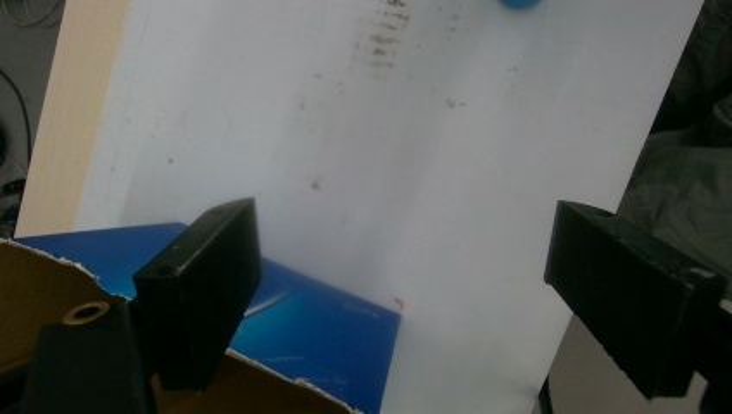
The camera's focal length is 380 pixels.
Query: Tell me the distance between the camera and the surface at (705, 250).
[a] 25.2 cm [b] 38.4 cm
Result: [b] 38.4 cm
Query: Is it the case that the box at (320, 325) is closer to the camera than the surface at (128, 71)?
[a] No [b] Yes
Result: [b] Yes
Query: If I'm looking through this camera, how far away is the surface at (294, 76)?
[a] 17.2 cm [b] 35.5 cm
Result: [b] 35.5 cm
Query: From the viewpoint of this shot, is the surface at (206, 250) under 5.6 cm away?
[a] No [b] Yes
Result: [a] No
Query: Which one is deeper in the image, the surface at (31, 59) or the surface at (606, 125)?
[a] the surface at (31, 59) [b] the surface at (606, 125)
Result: [a] the surface at (31, 59)
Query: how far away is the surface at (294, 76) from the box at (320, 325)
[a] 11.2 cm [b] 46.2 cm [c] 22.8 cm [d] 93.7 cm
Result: [c] 22.8 cm
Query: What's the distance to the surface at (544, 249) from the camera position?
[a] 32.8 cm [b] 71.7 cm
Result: [a] 32.8 cm
